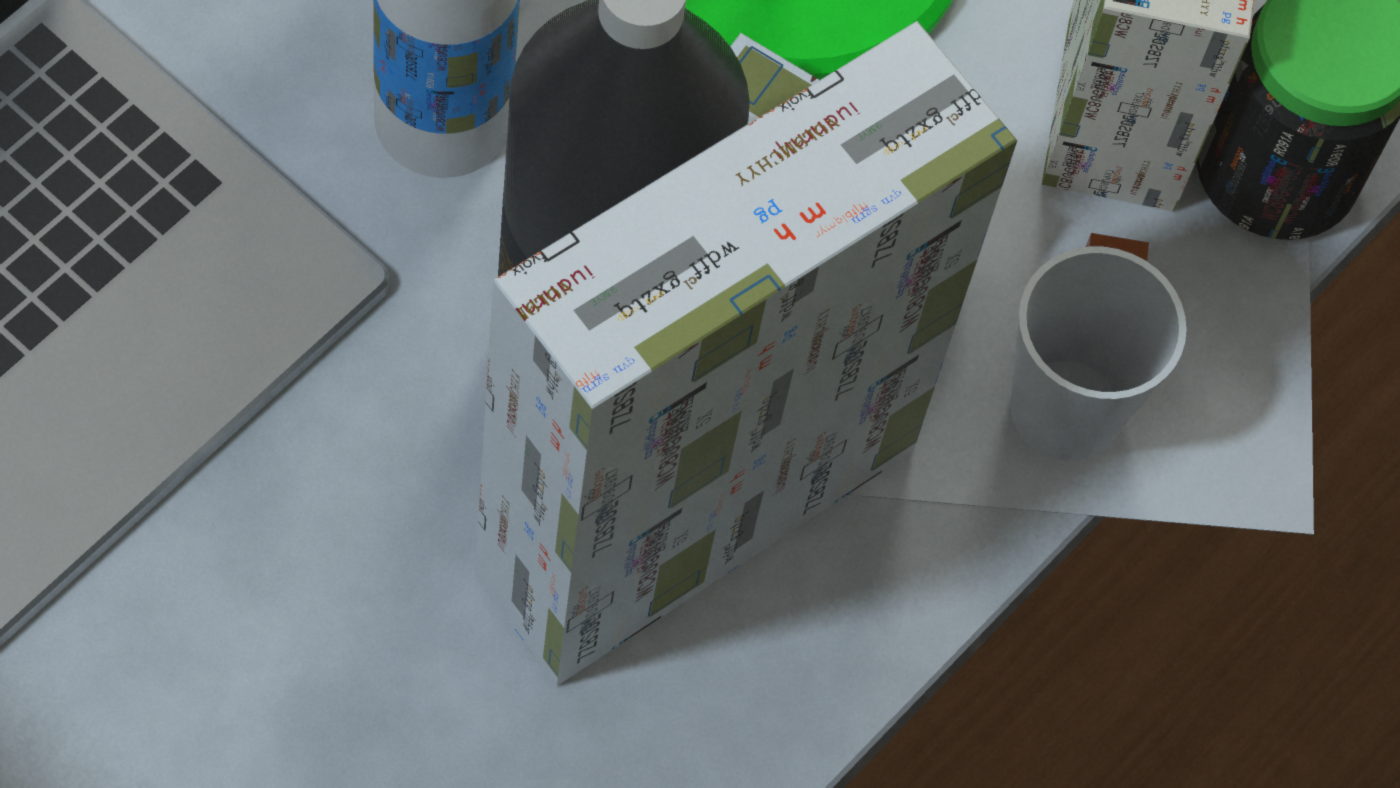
The box located at (729, 348): more than 0.5 m from the lens or not?
[1] Yes
[2] No
-> [1] Yes
the depth at pixel (297, 403)?
[1] 2.33 m
[2] 0.97 m
[3] 1.50 m
-> [3] 1.50 m
What's the camera's distance to pixel (1331, 35)?
[1] 0.95 m
[2] 1.48 m
[3] 2.30 m
[4] 0.61 m
-> [2] 1.48 m
What's the distance from my viewpoint to pixel (727, 8)?
[1] 8.07 m
[2] 1.58 m
[3] 4.68 m
[4] 2.72 m
-> [2] 1.58 m
If you stretched a string from pixel (727, 8) straight to the box located at (729, 348), how long would it be?
[1] 0.08 m
[2] 0.17 m
[3] 0.36 m
-> [3] 0.36 m
Let me know the depth of pixel (115, 668).
[1] 0.70 m
[2] 2.99 m
[3] 6.18 m
[4] 1.45 m
-> [4] 1.45 m
If I drew a straight line from pixel (115, 668) to pixel (1331, 35), how long would it be?
[1] 0.93 m
[2] 2.57 m
[3] 1.55 m
[4] 0.56 m
-> [4] 0.56 m
